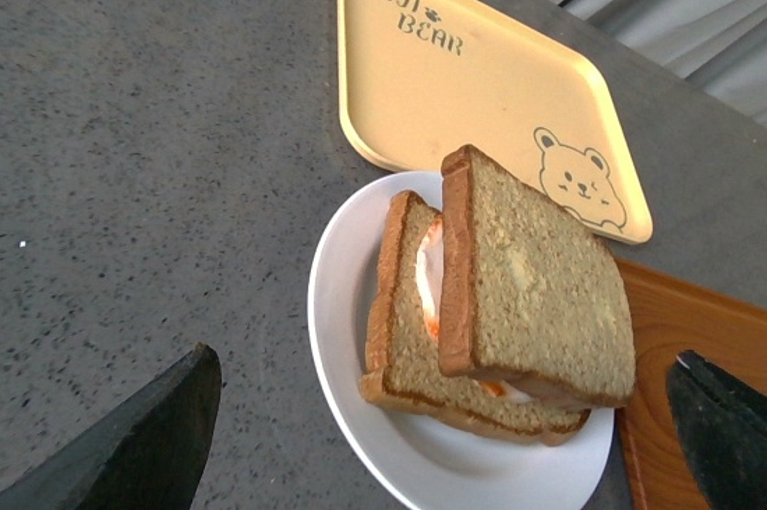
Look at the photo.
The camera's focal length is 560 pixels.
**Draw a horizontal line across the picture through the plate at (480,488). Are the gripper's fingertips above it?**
yes

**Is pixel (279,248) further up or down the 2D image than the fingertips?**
up

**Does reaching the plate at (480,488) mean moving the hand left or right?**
right

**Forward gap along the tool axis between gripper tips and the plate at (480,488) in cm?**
9.2cm

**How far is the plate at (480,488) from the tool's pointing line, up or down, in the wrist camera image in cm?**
down 15.9cm

